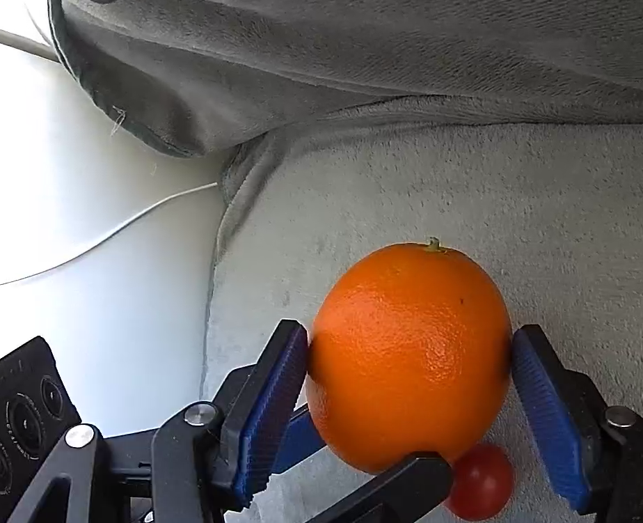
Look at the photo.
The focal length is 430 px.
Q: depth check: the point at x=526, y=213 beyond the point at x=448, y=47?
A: yes
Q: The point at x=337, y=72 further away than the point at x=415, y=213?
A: no
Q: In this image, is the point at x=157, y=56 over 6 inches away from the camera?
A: yes
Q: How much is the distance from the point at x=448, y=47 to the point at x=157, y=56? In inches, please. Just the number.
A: 6.2
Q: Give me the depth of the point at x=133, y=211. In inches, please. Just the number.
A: 12.4
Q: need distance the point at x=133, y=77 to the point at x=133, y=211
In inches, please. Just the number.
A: 4.8
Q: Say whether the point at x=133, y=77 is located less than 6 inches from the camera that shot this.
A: no
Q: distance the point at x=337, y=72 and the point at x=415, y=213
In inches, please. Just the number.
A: 3.0
